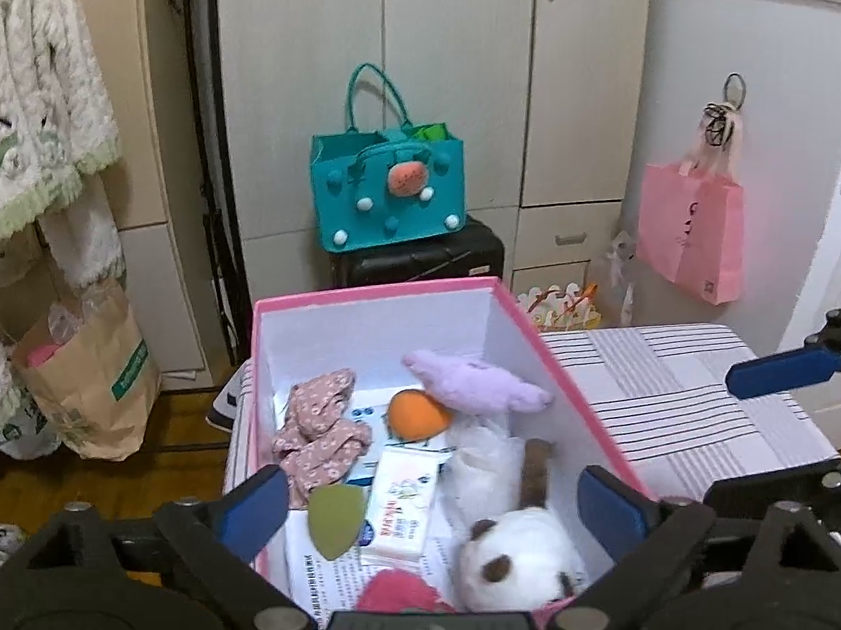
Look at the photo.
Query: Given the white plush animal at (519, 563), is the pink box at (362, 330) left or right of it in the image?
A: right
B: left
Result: B: left
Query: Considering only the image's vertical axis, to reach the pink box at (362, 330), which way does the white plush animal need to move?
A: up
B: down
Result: A: up
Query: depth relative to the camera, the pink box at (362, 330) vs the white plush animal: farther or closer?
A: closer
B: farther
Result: B: farther
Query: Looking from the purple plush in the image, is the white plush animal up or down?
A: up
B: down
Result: B: down
